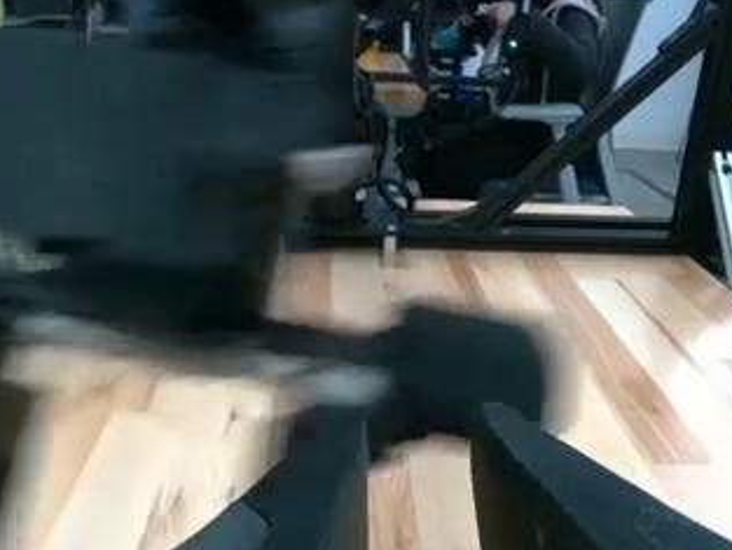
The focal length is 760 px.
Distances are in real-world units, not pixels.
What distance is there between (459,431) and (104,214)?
8.5cm

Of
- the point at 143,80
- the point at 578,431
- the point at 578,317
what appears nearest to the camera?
the point at 143,80

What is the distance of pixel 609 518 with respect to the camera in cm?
7.0

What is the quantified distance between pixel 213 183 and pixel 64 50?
32mm

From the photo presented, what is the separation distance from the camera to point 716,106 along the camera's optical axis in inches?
28.85

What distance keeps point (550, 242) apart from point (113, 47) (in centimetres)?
69.3

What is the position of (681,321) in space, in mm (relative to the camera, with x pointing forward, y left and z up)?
(626, -260, -39)

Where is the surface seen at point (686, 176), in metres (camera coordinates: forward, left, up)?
(0.762, -0.319, 0.097)

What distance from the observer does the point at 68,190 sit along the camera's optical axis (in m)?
0.126

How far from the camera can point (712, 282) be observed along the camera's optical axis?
720 millimetres

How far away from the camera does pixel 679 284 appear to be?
27.94 inches

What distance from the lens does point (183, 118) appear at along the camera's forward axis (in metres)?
0.125

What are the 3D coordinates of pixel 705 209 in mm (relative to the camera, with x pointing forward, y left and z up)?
(759, -337, 64)

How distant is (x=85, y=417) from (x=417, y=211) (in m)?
0.457

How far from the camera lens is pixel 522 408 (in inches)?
6.23

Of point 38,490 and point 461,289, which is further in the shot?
point 461,289

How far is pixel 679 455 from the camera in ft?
1.443

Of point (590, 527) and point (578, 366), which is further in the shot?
point (578, 366)

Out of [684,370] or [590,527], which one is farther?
[684,370]

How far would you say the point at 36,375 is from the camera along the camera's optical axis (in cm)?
18.6

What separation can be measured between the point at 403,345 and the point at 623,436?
0.338 m

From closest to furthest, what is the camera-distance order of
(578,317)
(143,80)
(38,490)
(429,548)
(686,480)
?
1. (143,80)
2. (429,548)
3. (38,490)
4. (686,480)
5. (578,317)

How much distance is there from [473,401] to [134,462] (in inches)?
11.84
